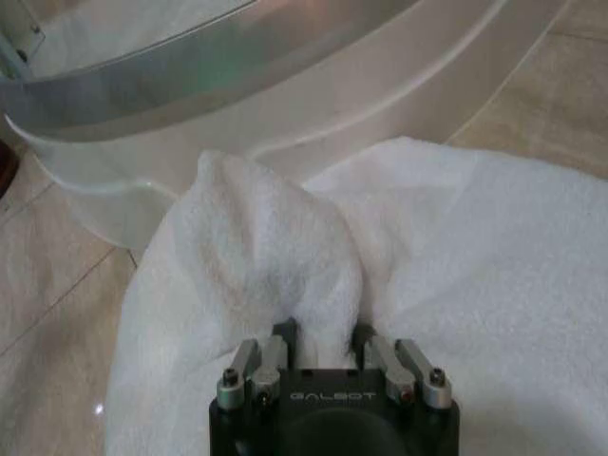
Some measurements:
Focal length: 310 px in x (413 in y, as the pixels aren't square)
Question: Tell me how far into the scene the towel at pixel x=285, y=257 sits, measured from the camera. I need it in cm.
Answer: 20.6 cm

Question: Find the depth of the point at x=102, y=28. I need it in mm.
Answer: 680 mm

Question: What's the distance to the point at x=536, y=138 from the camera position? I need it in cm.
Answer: 33.0 cm

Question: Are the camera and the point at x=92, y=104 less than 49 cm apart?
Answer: yes

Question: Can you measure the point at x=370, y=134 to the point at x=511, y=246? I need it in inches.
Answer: 6.2 in

